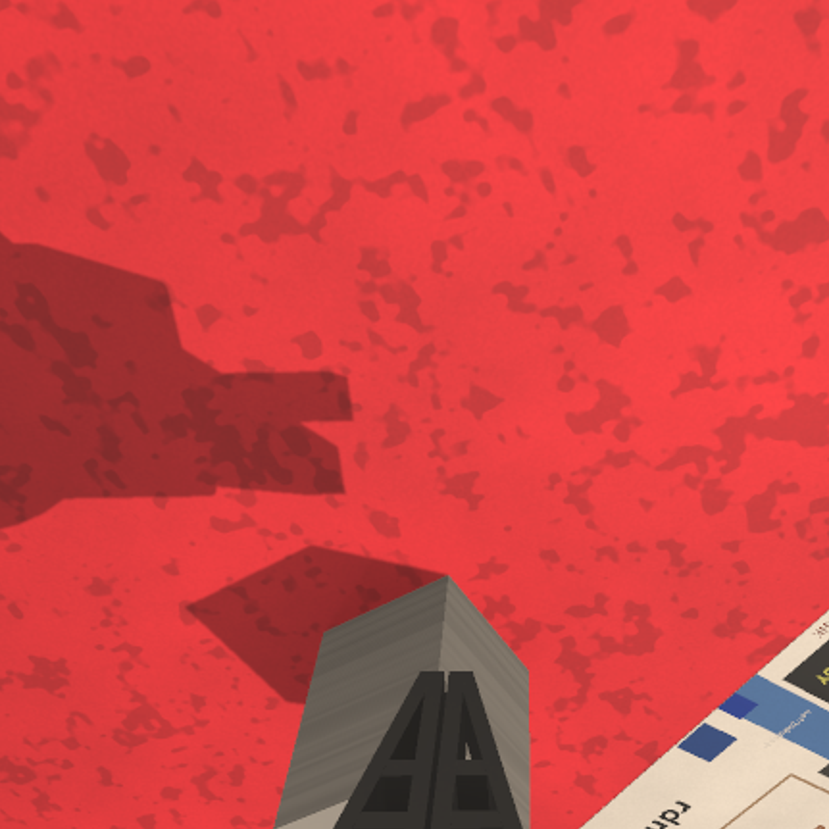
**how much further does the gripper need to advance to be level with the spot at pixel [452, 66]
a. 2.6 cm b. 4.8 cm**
b.

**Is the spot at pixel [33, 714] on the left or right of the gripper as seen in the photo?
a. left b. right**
a.

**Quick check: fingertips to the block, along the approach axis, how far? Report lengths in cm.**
2.2 cm

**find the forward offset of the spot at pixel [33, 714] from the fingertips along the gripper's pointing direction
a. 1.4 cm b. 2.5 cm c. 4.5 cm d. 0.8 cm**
c.

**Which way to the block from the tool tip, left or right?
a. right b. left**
b.

